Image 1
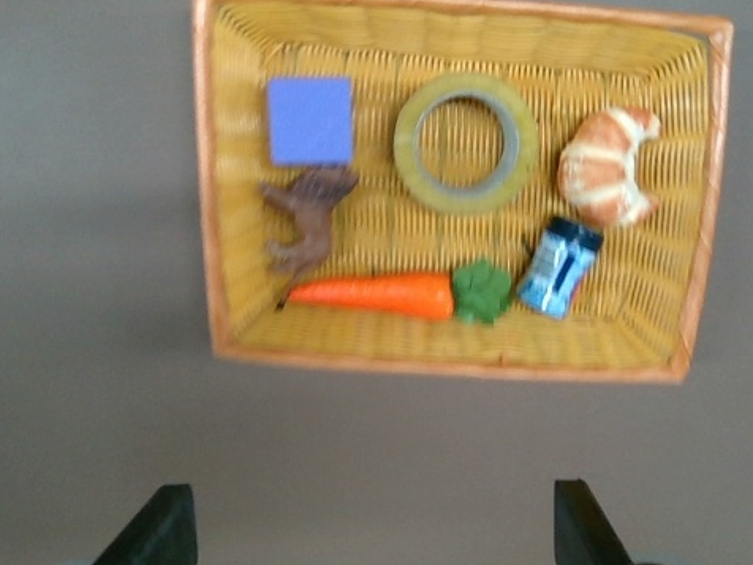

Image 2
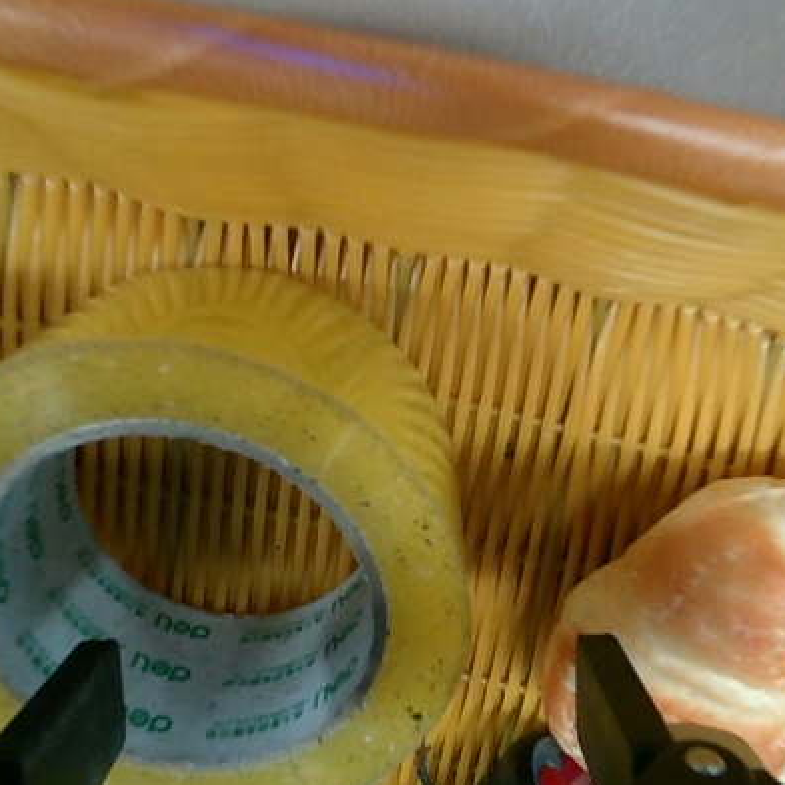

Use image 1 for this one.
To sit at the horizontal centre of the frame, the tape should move left.
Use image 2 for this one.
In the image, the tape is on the left.
